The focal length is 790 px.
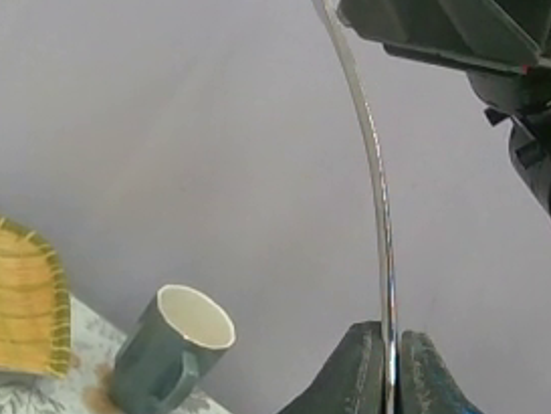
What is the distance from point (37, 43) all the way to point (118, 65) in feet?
0.289

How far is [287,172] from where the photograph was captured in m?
0.826

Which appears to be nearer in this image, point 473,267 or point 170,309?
point 170,309

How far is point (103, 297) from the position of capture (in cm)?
90.8

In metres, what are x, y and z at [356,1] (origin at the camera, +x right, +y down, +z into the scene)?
(0.026, -0.065, 0.252)

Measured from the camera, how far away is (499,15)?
232 millimetres

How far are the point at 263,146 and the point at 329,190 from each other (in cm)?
8.2

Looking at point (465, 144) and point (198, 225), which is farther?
point (198, 225)

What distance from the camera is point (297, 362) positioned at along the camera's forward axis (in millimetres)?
869

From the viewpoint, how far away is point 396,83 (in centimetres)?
78.1

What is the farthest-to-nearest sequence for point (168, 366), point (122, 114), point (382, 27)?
point (122, 114) → point (168, 366) → point (382, 27)

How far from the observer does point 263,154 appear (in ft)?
2.719

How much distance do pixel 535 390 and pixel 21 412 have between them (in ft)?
1.650

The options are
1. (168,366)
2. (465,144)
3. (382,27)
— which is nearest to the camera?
(382,27)

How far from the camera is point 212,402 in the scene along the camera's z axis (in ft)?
2.776

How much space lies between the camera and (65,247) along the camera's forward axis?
2.974 ft

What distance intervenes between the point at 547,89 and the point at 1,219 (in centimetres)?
64.1

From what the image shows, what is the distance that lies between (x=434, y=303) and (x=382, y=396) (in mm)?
734

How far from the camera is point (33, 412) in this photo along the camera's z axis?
0.694m

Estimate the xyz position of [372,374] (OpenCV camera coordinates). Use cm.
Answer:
(1.4, 2.4, 11.3)

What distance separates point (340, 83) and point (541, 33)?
555mm

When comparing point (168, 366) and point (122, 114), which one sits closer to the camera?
point (168, 366)

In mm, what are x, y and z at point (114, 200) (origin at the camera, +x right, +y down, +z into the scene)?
(-168, -5, 880)
